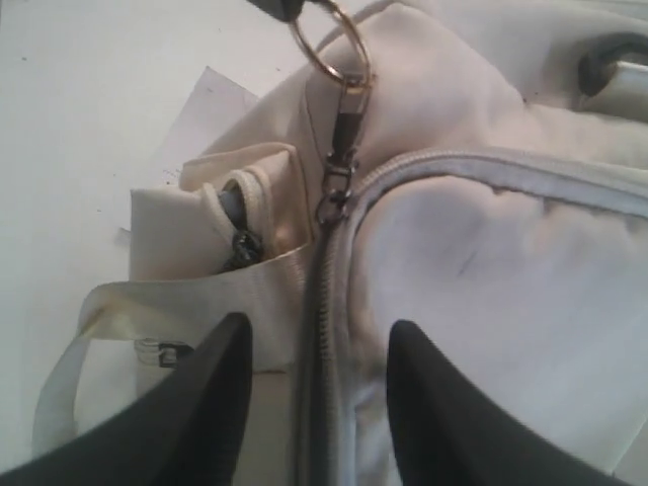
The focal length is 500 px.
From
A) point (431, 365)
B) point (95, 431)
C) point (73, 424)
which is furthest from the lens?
point (73, 424)

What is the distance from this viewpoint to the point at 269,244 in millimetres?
145

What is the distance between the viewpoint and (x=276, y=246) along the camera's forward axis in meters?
0.145

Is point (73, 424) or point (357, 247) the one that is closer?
point (357, 247)

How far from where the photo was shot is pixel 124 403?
0.844 feet

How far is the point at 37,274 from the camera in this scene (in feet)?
0.826

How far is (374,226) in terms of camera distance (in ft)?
0.395

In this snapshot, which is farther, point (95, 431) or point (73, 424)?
point (73, 424)

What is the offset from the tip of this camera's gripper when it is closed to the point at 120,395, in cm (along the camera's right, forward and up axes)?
(-10.3, 13.7, -5.8)

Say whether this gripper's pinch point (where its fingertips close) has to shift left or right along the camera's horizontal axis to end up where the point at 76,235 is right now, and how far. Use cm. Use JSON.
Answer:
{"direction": "left", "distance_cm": 12.6}

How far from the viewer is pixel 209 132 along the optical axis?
11.09 inches

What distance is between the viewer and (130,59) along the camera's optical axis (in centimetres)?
27.6

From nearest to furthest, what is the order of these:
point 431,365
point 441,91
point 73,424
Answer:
point 431,365 < point 441,91 < point 73,424

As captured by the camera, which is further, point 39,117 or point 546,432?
point 39,117

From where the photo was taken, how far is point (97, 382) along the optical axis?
0.255 m

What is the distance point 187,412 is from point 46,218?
0.219 metres

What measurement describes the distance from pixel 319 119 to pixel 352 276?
5.1cm

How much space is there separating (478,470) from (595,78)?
0.476 feet

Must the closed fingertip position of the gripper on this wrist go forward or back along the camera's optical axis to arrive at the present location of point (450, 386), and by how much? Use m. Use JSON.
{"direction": "back", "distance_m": 0.033}

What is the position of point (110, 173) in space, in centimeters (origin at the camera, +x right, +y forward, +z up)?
(-11.3, 26.6, 2.5)

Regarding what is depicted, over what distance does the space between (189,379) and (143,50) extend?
0.240 m

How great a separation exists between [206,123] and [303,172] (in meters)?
0.151

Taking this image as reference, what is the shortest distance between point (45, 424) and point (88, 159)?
0.133 meters

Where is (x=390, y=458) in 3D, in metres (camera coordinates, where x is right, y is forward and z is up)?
(0.017, 0.126, -0.059)

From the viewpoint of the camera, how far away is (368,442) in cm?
12.2

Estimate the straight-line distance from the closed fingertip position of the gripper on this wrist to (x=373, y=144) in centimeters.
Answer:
5.6

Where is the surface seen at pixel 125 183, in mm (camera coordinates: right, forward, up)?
(-106, 267, 19)
